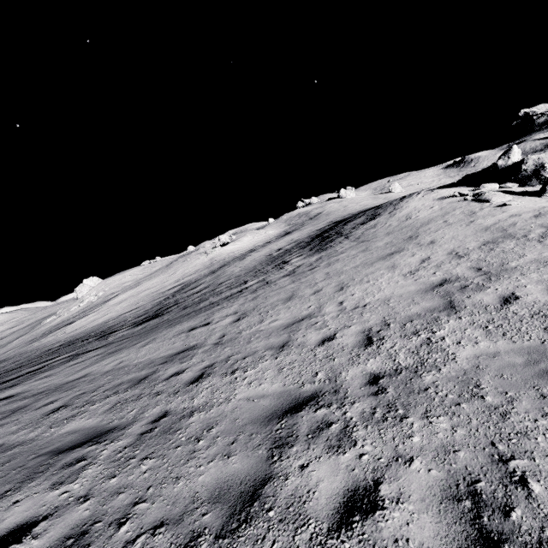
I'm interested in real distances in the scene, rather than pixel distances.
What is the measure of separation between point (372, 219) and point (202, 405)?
1938 cm

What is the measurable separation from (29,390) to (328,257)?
1446cm

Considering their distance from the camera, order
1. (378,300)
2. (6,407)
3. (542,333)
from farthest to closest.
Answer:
(6,407), (378,300), (542,333)

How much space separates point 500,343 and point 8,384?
1823cm

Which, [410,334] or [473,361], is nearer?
[473,361]

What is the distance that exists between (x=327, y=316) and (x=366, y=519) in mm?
5789

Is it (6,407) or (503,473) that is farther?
(6,407)

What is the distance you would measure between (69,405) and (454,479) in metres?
8.72

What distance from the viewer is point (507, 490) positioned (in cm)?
247

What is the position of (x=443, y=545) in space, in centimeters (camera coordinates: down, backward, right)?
(217, -219, 135)

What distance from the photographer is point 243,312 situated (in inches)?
451

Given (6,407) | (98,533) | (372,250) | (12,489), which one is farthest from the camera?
(372,250)

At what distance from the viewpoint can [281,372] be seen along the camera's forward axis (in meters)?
5.85

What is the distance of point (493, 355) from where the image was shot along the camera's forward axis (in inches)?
179

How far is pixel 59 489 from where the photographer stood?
3947 millimetres

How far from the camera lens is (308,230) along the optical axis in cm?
3431

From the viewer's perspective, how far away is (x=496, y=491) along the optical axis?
8.14 feet

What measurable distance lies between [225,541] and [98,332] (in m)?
23.1

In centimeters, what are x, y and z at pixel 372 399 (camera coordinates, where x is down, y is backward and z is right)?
(194, -425, 152)

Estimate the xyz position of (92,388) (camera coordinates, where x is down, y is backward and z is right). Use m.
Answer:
(3.42, -8.20, -5.44)

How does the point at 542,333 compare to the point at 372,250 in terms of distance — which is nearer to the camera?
the point at 542,333

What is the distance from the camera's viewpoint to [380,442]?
3379mm

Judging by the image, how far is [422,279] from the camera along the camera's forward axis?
28.3ft
